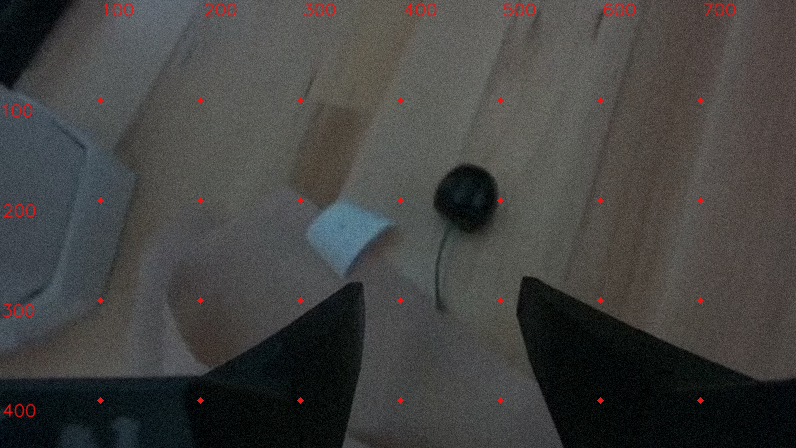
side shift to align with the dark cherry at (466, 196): Right: 0.6 in.
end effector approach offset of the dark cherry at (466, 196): 2.0 in.
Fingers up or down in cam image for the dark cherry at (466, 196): Up.
